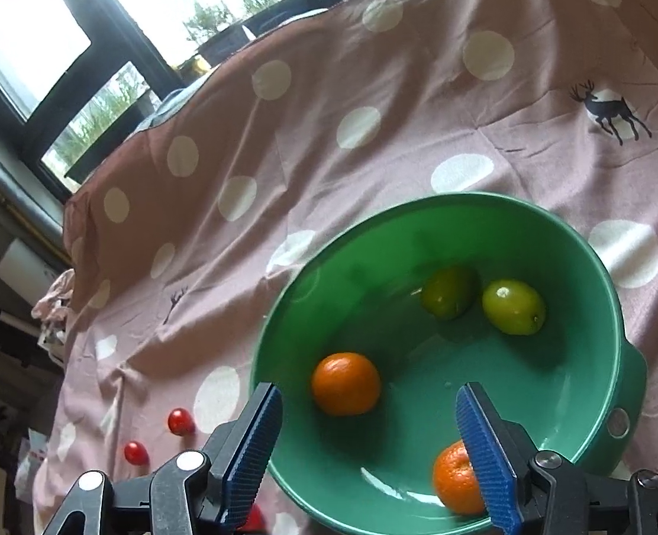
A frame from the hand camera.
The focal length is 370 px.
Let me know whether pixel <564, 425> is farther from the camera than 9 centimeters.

yes

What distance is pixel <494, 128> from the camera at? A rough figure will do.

37 centimeters

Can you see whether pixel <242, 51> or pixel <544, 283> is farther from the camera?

pixel <242, 51>

